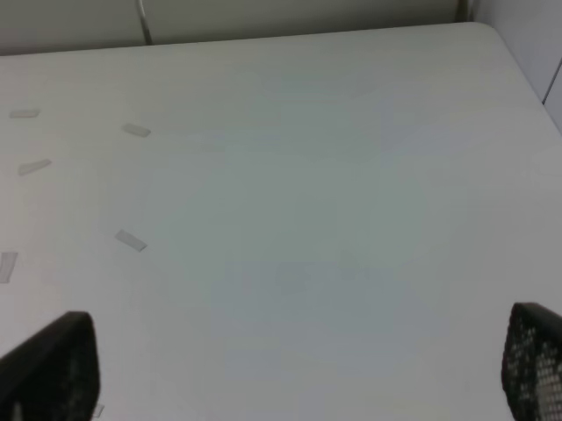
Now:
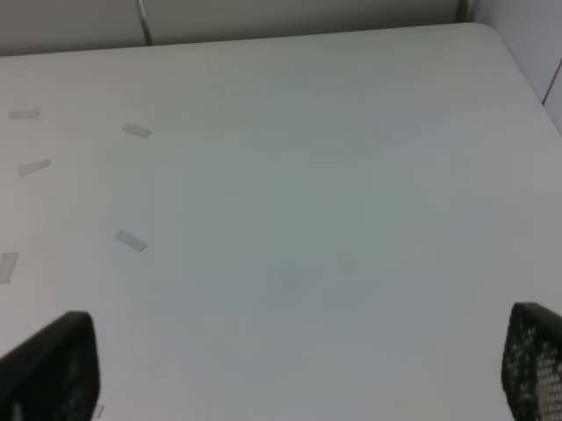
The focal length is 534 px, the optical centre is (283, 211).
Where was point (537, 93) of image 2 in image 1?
[537, 93]
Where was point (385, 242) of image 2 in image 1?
[385, 242]
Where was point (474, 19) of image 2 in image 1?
[474, 19]
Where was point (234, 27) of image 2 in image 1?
[233, 27]
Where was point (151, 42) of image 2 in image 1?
[151, 41]
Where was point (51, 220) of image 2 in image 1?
[50, 220]
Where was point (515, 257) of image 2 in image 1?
[516, 256]
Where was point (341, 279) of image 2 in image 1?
[341, 279]
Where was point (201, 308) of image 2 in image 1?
[201, 308]
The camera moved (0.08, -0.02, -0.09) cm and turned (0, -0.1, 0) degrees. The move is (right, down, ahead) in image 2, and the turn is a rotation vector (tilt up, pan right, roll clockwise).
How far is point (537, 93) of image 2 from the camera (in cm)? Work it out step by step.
Same point in image 1: (537, 93)
Lens distortion: small
With the camera's turn undone = (537, 93) rotated by (0, 0.1, 0) degrees = (538, 93)
Shift in x = 538 − 537 = 1 px, too small to triangulate
Estimated depth ≈ 54.2 cm
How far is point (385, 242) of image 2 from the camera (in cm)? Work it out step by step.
Same point in image 1: (385, 242)
Lens distortion: small
With the camera's turn undone = (385, 242) rotated by (0, 0.1, 0) degrees = (386, 242)
Shift in x = 386 − 385 = 1 px, too small to triangulate
Estimated depth ≈ 42.0 cm
